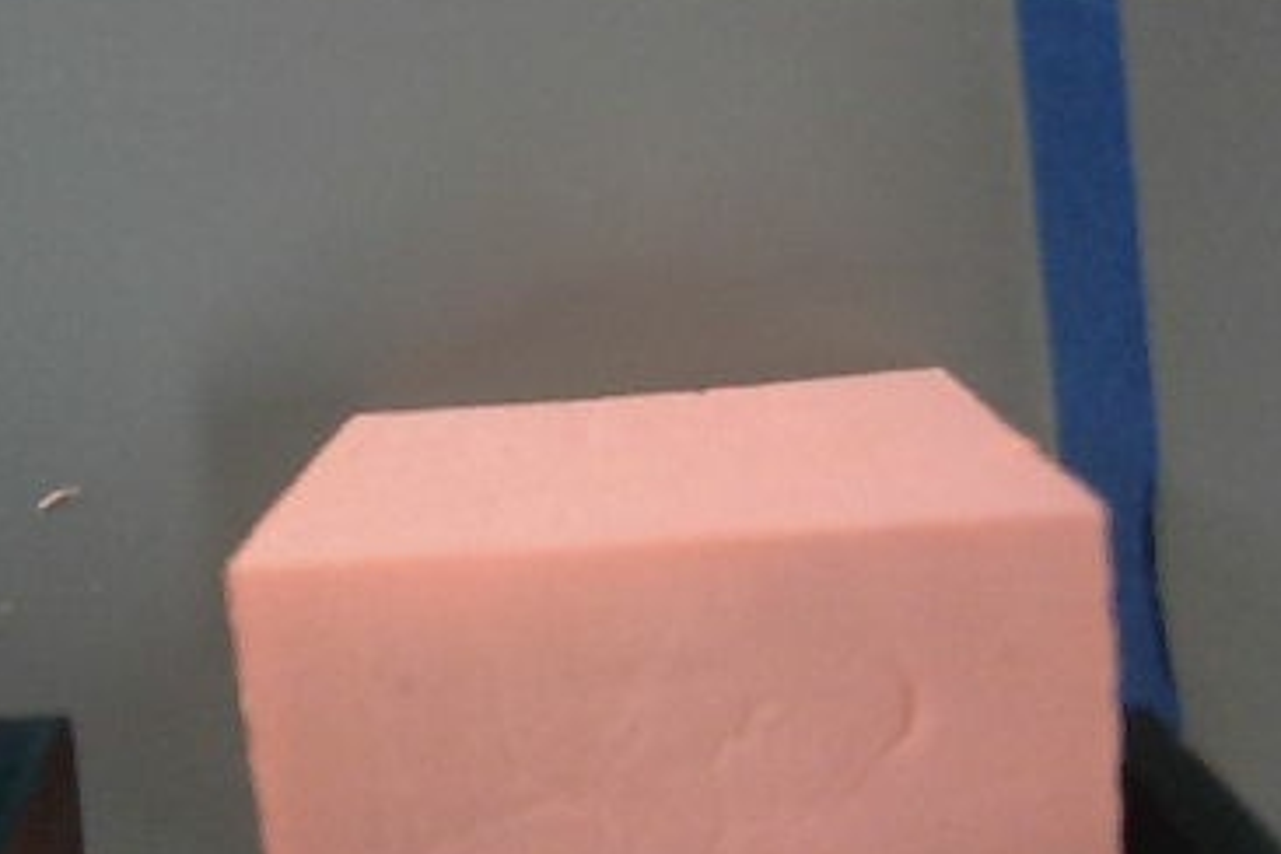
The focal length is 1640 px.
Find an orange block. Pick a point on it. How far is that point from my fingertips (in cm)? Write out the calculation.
Where the fingertips would meet: pixel (566, 758), depth ≈ 15.9 cm
Orange block: pixel (687, 719), depth ≈ 11.5 cm
Forward = object depth - fingertip depth = 11.5 - 15.9 = -4.4 cm
Right of the fingertips ≈ 0.5 cm
Down from the fingertips ≈ -1.3 cm
Total distance = √(forward² + right² + down²) = √((-4.4)² + 0.5² + (-1.3)²) = 4.6 cm
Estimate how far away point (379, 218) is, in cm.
17.3
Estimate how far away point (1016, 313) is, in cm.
16.9
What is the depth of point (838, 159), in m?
0.168
